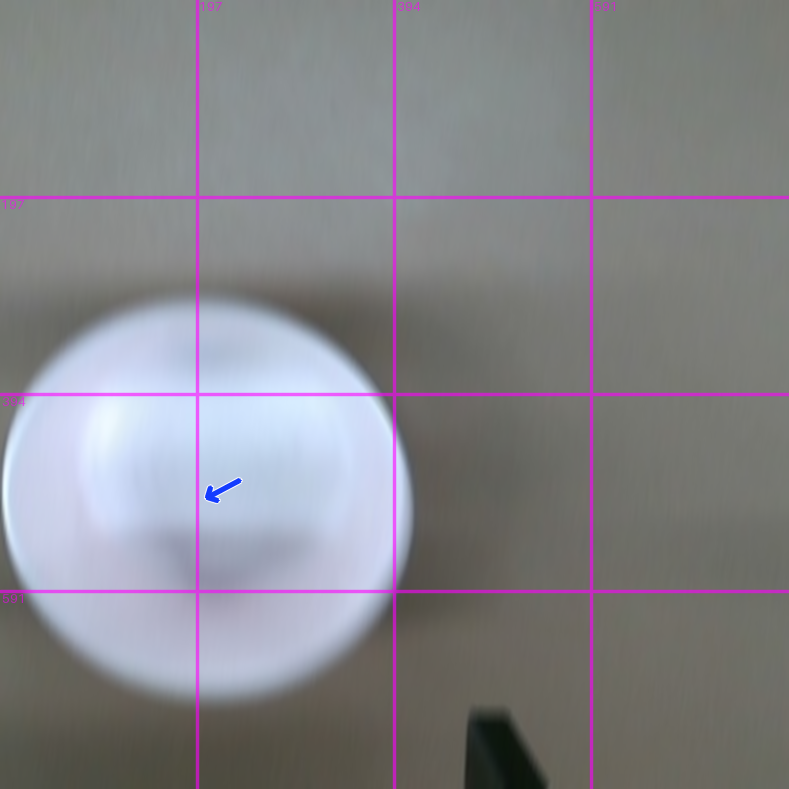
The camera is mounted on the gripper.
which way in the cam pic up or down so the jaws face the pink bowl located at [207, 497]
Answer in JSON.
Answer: {"result": "up"}
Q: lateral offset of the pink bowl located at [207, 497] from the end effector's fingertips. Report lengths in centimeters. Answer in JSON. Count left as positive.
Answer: {"left_cm": 1.3}
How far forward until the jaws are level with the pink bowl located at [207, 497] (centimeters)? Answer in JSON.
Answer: {"result_cm": 11.9}
